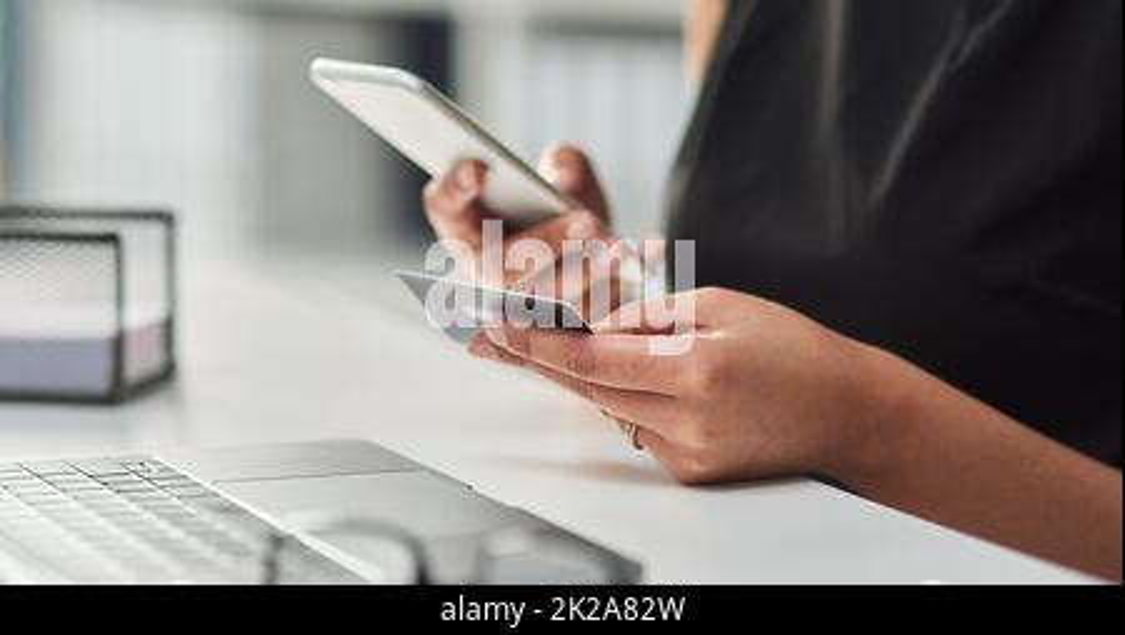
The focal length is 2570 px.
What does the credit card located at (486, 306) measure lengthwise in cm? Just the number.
8.0
